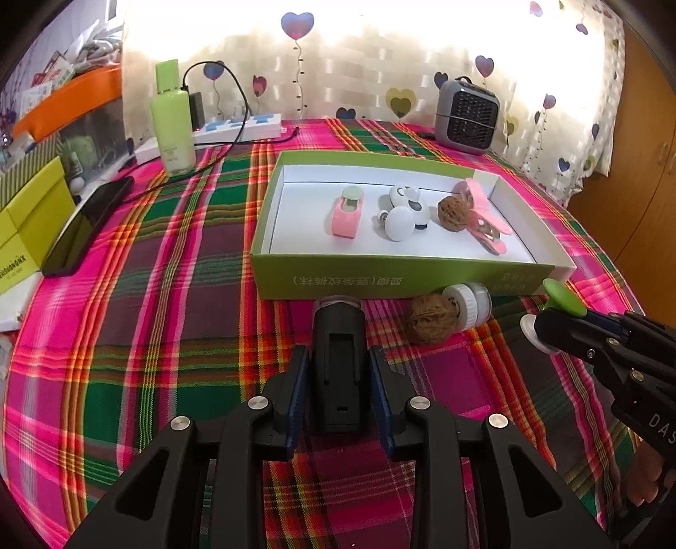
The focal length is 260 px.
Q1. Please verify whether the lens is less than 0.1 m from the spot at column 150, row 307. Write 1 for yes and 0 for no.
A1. 0

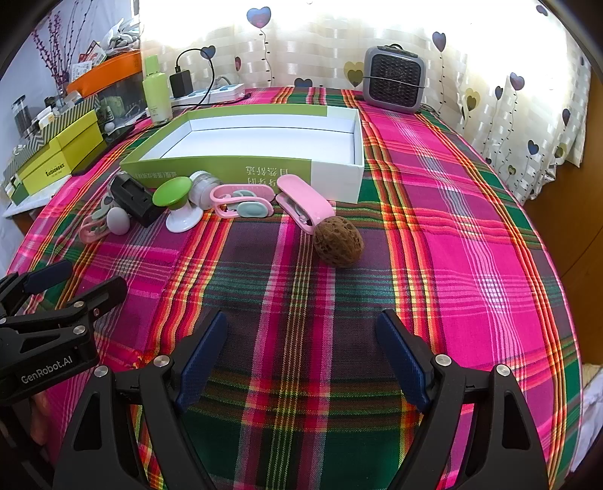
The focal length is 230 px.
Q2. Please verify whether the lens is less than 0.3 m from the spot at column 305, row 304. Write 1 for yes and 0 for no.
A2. 1

